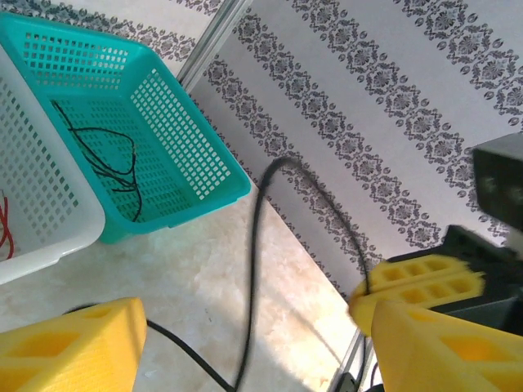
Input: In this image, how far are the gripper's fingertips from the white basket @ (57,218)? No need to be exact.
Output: roughly 0.33 m
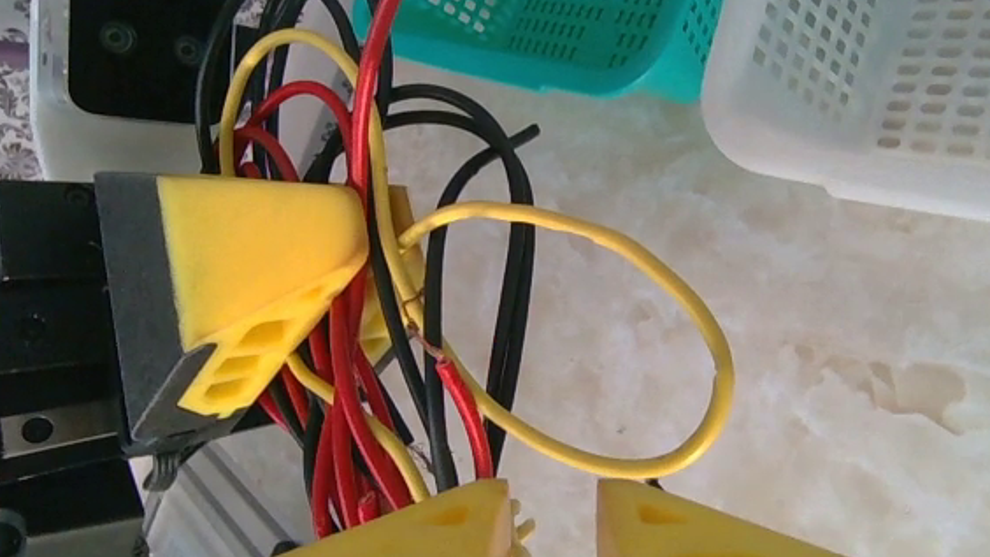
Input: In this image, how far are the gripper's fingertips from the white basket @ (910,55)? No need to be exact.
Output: roughly 0.33 m
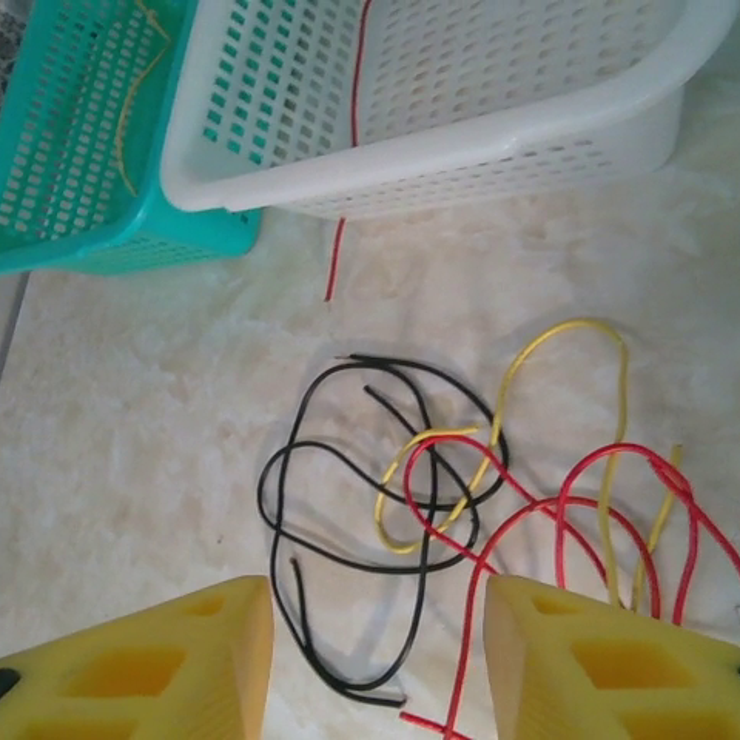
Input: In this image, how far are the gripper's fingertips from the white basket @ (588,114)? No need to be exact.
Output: roughly 0.15 m
